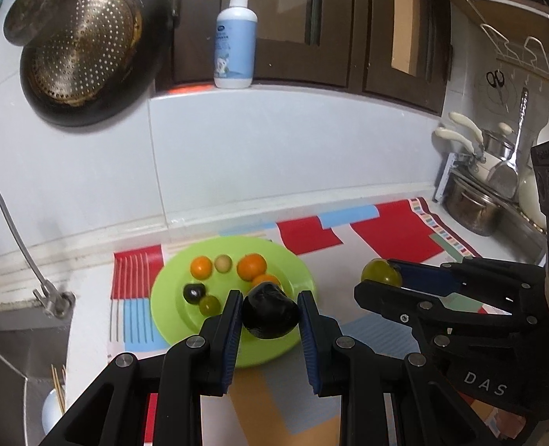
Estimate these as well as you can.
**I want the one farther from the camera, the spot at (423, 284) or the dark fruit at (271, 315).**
The spot at (423, 284) is the farther one.

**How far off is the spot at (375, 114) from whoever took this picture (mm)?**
The camera is 403 mm from the spot at (375, 114).

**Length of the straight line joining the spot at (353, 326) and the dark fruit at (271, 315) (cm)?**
About 22.4 cm, straight-line.

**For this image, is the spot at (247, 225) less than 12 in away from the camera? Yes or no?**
No

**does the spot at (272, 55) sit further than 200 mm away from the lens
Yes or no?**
Yes

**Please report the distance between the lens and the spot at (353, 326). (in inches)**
Looks like 10.9 in.

